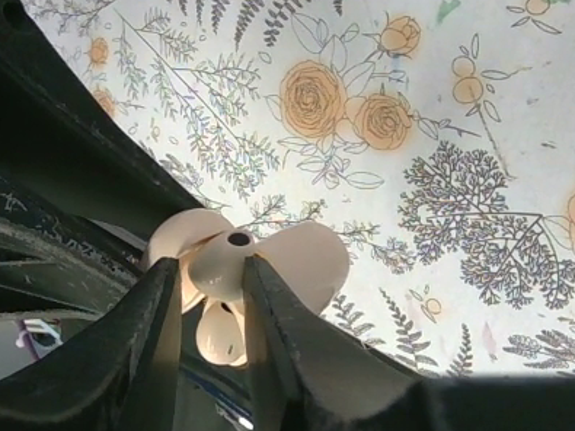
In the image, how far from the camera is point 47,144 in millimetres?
165

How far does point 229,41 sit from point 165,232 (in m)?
0.211

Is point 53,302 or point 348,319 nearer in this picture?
point 53,302

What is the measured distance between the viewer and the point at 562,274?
10.65 inches

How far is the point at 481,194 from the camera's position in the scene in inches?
11.11

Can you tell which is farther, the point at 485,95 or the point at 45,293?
the point at 485,95

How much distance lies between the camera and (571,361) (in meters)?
0.277

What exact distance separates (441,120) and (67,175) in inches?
6.82

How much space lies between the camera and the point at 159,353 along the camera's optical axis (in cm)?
10.3

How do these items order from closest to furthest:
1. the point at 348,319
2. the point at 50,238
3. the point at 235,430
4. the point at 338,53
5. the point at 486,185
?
the point at 50,238 < the point at 486,185 < the point at 338,53 < the point at 348,319 < the point at 235,430

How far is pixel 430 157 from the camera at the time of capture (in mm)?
292

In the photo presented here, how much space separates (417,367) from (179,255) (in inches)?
7.93

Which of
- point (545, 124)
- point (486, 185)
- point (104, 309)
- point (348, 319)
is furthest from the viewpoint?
point (348, 319)

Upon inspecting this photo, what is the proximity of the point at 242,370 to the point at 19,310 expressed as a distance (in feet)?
0.813

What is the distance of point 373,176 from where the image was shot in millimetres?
312

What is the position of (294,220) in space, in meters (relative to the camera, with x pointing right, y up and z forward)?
(0.003, -0.003, 0.348)

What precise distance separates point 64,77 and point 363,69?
0.563 ft

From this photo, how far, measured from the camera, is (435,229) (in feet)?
0.982

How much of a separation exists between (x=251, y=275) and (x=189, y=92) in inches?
10.04

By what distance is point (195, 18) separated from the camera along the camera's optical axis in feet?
1.164

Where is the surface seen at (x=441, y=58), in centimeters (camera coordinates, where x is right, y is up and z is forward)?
(6.5, 6.7, 27.8)

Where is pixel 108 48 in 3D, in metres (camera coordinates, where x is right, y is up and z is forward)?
(-0.120, 0.112, 0.407)
